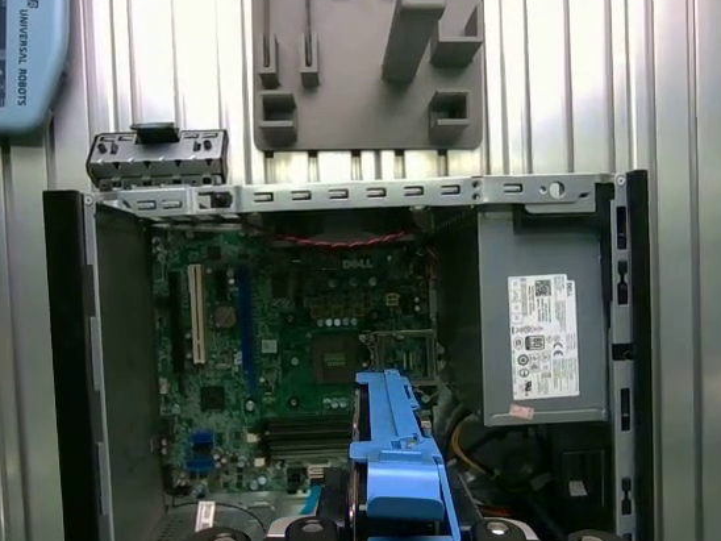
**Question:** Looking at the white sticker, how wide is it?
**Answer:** Just about 1.7 inches.

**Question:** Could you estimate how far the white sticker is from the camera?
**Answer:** That's 12.8 inches.

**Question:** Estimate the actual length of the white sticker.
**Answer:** Somewhere around 3.0 inches.

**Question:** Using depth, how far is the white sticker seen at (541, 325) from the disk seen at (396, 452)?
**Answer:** I'd say 8.6 inches.

